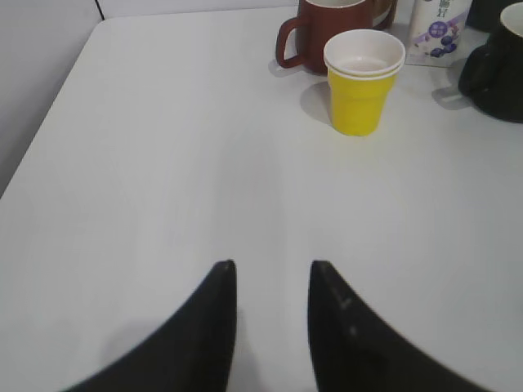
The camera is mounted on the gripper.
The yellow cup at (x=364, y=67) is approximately 5.7 cm in width.
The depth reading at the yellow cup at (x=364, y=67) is 38.4 cm.
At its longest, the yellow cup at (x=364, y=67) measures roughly 9.8 cm.
